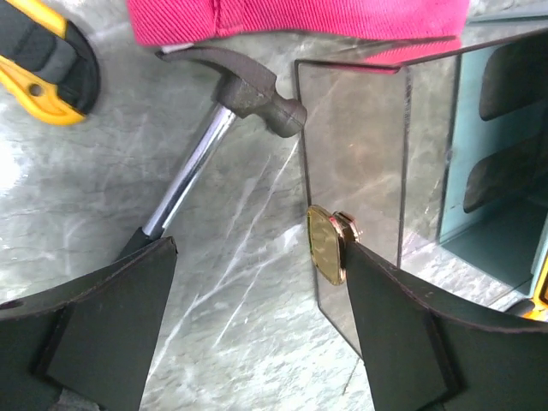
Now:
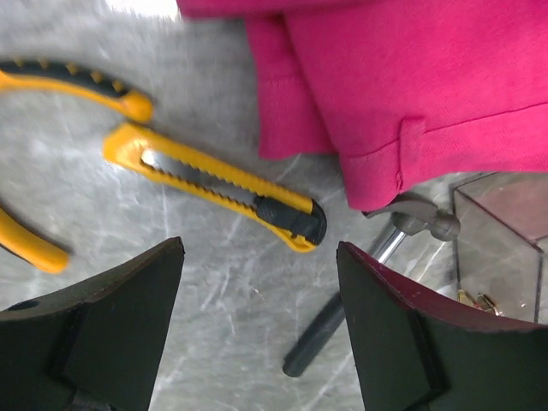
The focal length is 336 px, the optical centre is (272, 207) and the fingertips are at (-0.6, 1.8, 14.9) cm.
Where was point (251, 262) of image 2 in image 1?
out of view
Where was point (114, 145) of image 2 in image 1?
out of view
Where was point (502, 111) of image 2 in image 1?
out of view
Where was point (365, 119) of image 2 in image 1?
out of view
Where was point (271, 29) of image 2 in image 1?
out of view
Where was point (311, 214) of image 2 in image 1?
[62, 37]
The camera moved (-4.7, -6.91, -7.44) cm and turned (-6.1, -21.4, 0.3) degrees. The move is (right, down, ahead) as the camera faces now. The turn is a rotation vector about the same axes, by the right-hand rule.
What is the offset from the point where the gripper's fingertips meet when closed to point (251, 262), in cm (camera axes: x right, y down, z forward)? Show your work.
Same point in image 1: out of view, so can't triangulate
Depth by eye: about 21.4 cm
Right of the camera = (x - centre x) * depth / focal length = (251 - 272) * 21.4 / 336 = -1.3 cm
Down from the camera = (y - centre y) * depth / focal length = (262 - 207) * 21.4 / 336 = 3.5 cm
Offset = (right, down, depth) - fingertips = (-1.3, 3.5, 21.4) - (-0.6, 1.8, 14.9) = (-0.7, 1.7, 6.5) cm
If I closed now, would that point be between the fingertips? no
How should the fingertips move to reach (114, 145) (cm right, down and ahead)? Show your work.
Same point in image 1: out of view, so can't triangulate
Depth by eye: about 15.7 cm
Right of the camera = (x - centre x) * depth / focal length = (114 - 272) * 15.7 / 336 = -7.4 cm
Down from the camera = (y - centre y) * depth / focal length = (145 - 207) * 15.7 / 336 = -2.9 cm
Offset = (right, down, depth) - fingertips = (-7.4, -2.9, 15.7) - (-0.6, 1.8, 14.9) = (-6.8, -4.7, 0.8) cm
If I closed now, would that point be between the fingertips? no
